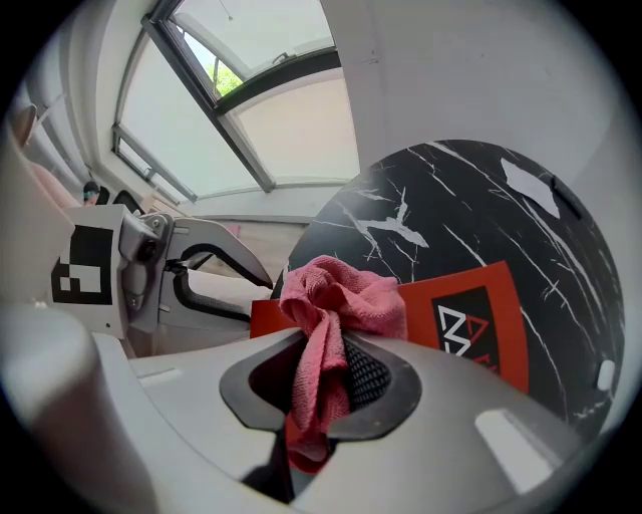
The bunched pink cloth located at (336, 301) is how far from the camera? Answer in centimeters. 10.4 centimeters, roughly.
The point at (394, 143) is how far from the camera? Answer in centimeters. 46.2 centimeters, roughly.
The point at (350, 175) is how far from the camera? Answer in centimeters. 106.6 centimeters, roughly.
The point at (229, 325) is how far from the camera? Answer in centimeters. 12.8 centimeters, roughly.
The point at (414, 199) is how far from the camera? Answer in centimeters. 18.5 centimeters, roughly.
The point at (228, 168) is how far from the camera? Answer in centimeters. 123.9 centimeters, roughly.
